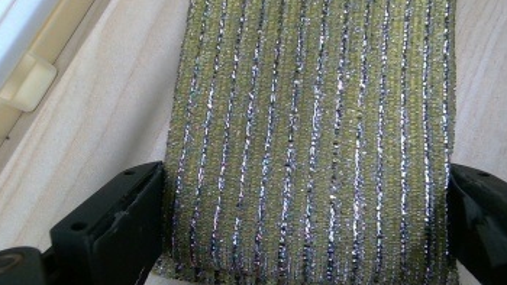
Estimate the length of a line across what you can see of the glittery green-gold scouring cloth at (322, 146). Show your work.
Real span ~ 7.8 cm
Endpoints: (168, 146), (451, 146)
Apparent span = 451 - 168 = 283 px
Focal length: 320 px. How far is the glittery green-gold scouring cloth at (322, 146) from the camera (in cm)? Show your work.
Distance from the camera = focal length * real span / apparent span = 320 * 7.8 / 283 = 8.8 cm
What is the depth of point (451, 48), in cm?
9.0
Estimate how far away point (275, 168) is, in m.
0.086
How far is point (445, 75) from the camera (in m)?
0.088
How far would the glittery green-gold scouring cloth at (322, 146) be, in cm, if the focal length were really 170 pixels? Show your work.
Distance from the camera = focal length * real span / apparent span = 170 * 7.8 / 283 = 4.7 cm
